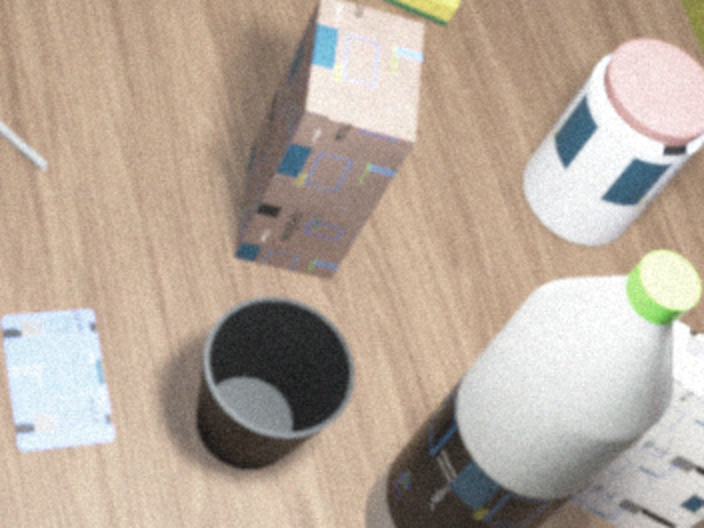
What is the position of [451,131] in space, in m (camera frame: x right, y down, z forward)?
(0.073, -0.098, 1.073)

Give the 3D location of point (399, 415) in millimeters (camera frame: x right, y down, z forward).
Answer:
(30, 96, 941)

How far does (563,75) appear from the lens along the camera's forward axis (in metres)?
1.138

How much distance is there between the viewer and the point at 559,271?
103.9cm

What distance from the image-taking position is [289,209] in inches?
35.74

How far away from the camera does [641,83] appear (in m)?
0.954

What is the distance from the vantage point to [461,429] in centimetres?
76.6

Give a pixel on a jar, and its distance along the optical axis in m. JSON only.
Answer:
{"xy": [621, 141], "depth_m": 0.954}

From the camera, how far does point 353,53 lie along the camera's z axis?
0.857 meters

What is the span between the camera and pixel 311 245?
94.0 cm

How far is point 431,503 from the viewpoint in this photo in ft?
2.667
